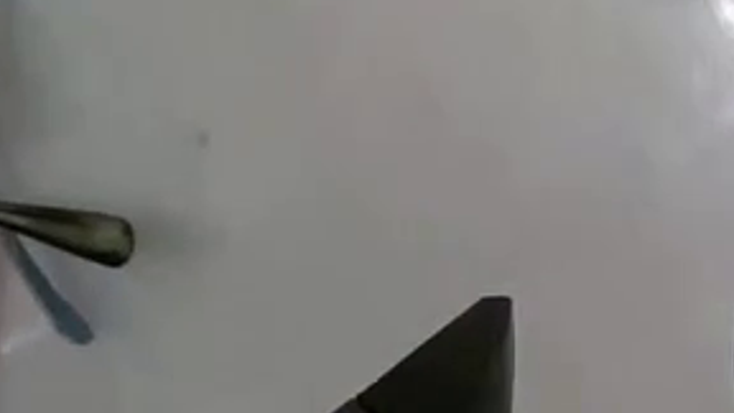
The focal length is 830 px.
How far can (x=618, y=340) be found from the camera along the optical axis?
0.289 m

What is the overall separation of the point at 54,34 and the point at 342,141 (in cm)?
12.5

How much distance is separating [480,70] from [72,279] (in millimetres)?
181

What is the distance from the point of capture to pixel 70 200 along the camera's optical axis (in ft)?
1.176

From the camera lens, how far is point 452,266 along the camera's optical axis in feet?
1.017

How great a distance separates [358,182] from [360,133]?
1.8cm

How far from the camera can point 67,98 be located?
0.359 meters

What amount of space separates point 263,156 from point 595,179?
0.418 ft

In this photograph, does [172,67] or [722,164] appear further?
[172,67]

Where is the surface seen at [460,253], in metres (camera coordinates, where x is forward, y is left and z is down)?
(0.309, -0.035, 0.018)

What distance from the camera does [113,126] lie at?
353 mm

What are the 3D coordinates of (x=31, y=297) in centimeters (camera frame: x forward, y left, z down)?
(36.3, 12.8, 3.6)

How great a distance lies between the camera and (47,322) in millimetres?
362

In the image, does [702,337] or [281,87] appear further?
[281,87]

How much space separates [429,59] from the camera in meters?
0.314

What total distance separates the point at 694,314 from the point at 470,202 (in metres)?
0.092

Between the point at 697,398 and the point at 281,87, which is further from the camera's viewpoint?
the point at 281,87

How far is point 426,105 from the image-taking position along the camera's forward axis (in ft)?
1.032

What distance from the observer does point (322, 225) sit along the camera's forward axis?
0.327 metres

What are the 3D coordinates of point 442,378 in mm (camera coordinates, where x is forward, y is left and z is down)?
(81, -7, 17)

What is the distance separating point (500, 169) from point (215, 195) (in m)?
0.112
